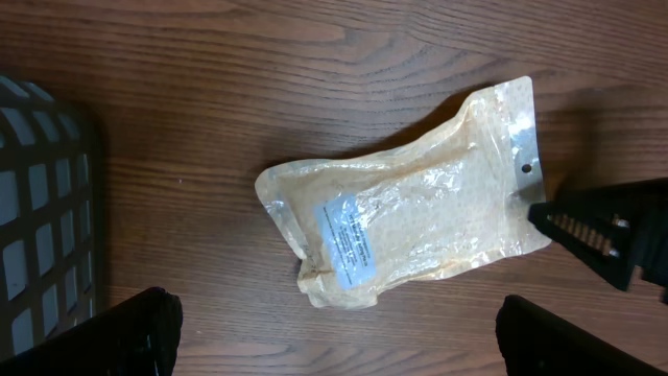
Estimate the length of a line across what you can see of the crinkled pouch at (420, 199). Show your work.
Physical size ≈ 22.2 cm
Edges: (289, 244), (537, 160)
Size in pixels = √((537 - 289)² + (244 - 160)²) = 262 px
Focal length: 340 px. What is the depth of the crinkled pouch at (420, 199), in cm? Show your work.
Distance from the camera = focal length × physical size / size in pixels = 340 × 22.2 / 262 = 28.8 cm
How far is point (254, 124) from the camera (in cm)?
27.1
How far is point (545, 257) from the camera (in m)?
0.332
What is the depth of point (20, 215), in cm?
16.0
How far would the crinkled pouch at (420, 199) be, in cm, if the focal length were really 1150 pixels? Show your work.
Distance from the camera = focal length × physical size / size in pixels = 1150 × 22.2 / 262 = 97.4 cm
